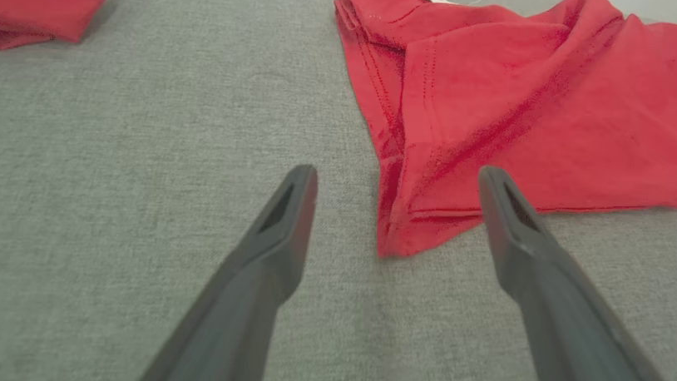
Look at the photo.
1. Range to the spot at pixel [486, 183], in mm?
100 mm
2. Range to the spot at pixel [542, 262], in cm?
7.4 cm
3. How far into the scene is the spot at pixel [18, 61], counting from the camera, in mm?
202 mm
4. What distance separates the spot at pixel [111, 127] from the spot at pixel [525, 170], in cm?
19.9 cm
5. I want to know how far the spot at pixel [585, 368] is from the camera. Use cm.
5.8 cm
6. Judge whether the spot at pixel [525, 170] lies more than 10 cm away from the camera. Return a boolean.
true
